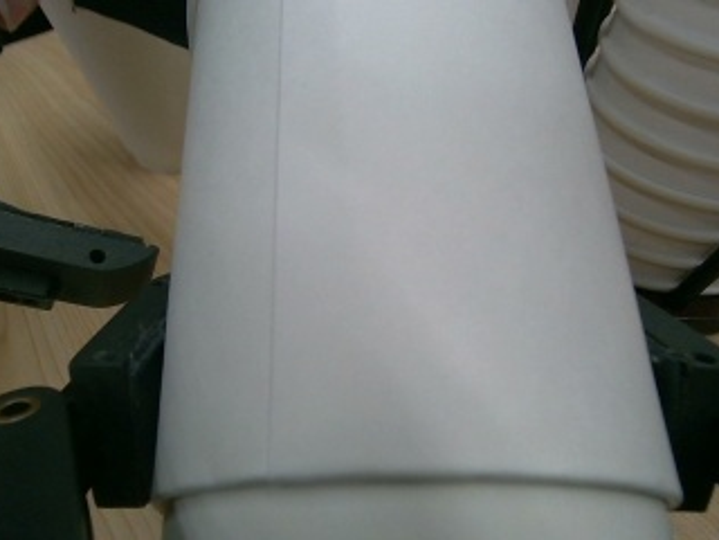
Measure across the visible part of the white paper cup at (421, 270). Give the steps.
Physical size ~ 6.1 cm
Edge pixels: (174, 270), (628, 270)
Apparent size = 628 - 174 = 454 px
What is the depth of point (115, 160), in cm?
27.9
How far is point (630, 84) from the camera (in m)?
0.146
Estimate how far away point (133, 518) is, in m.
0.154
